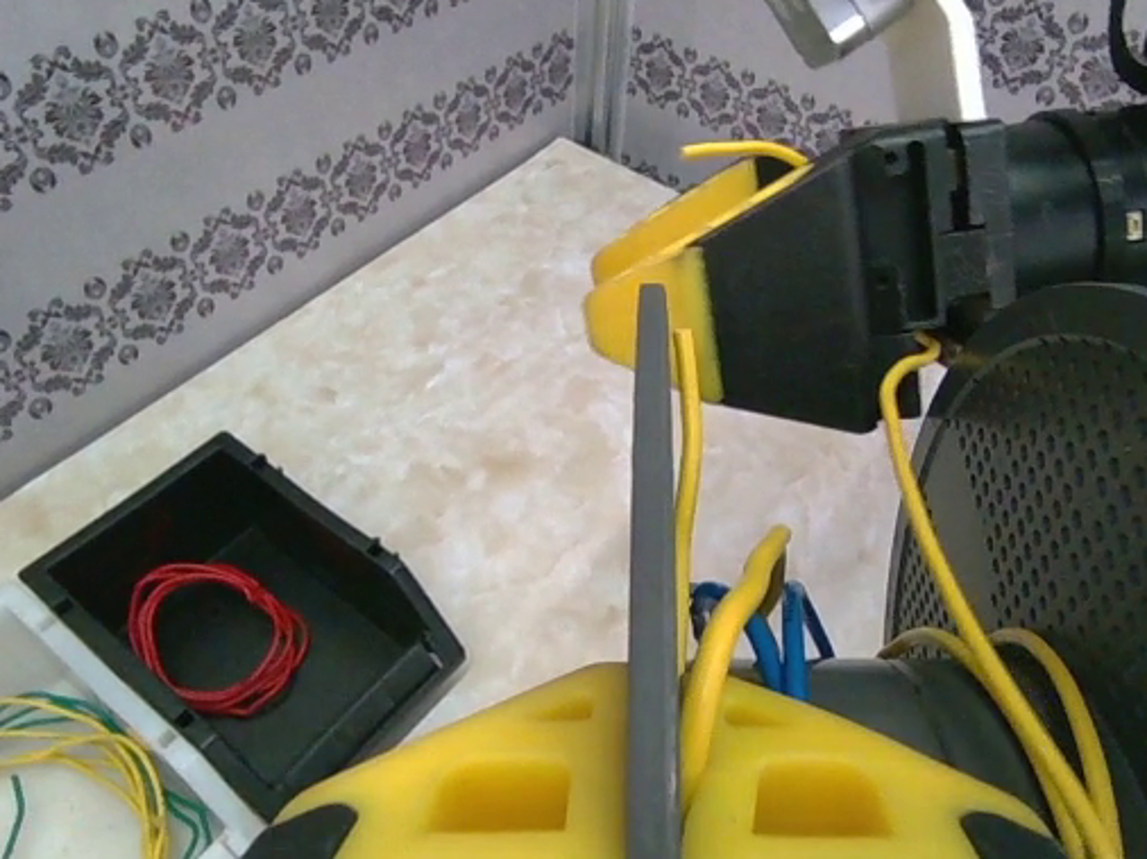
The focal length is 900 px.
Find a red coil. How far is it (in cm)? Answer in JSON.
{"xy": [245, 699], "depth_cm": 47.0}
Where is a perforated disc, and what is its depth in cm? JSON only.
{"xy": [1102, 406], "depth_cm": 13.4}
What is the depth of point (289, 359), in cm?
64.3
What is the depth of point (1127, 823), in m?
0.120
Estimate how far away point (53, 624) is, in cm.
41.4
